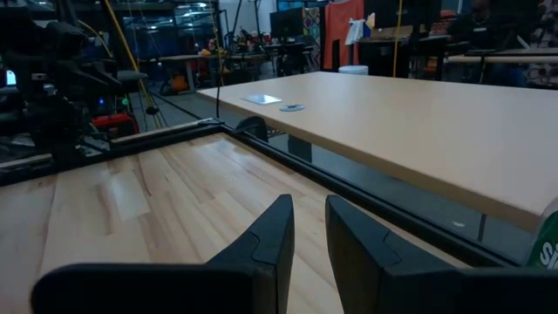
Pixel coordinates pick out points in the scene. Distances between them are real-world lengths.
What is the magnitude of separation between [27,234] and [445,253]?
564 mm

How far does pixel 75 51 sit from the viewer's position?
0.535m

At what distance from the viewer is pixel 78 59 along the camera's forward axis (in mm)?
533

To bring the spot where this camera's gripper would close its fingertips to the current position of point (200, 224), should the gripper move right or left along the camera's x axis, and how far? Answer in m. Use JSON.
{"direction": "left", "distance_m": 0.123}

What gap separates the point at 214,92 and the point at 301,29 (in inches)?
137.65

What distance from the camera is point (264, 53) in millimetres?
4466

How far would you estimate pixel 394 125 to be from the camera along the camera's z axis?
61.5cm

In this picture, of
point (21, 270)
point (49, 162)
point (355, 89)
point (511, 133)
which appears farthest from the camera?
point (355, 89)

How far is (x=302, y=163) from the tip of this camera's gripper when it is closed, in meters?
0.423

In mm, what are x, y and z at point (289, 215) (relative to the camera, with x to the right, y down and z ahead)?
(3, 18, 88)

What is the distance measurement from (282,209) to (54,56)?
609 millimetres

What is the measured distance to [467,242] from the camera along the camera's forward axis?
311mm

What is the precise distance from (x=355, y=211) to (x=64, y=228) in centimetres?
48.2

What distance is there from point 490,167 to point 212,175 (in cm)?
45.6

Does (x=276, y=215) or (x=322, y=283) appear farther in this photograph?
(x=322, y=283)

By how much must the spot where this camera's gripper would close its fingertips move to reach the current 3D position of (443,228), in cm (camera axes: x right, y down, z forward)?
(18.5, 6.6, 22.6)

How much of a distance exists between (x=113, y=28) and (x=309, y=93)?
2.996 ft

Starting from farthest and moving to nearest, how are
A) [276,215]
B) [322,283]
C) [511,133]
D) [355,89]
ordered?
1. [355,89]
2. [511,133]
3. [322,283]
4. [276,215]

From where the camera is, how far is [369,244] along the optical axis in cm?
6.9

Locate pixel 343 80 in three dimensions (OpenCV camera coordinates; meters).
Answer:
(0.276, -0.339, 1.226)

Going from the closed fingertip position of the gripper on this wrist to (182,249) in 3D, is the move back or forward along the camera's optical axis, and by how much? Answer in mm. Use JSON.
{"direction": "forward", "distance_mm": 243}

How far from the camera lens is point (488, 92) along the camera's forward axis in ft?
2.679

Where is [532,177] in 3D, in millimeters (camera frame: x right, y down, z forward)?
(333, 25, 368)

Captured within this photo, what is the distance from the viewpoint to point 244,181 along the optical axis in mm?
508

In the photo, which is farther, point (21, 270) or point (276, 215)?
point (21, 270)

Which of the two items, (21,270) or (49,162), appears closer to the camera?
(21,270)

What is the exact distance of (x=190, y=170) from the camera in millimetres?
571
